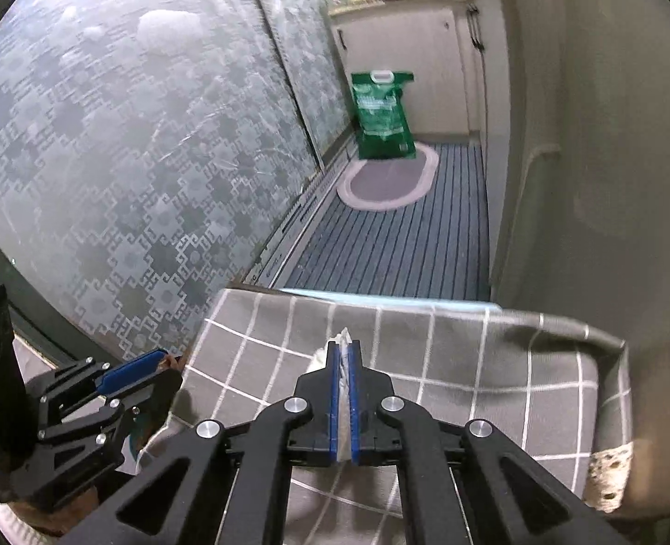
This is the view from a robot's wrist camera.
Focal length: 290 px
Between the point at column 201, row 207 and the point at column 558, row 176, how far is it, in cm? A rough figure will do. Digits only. 68
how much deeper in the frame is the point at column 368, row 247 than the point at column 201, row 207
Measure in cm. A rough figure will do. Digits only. 30
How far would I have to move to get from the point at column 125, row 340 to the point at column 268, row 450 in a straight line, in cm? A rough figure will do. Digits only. 54
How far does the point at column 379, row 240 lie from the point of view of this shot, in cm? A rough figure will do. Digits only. 89
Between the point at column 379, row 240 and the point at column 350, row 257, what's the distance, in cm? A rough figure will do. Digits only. 11
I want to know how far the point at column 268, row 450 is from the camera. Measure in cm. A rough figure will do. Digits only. 6
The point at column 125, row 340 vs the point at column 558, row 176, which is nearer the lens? point at column 558, row 176
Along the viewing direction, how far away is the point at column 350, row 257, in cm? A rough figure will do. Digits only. 88
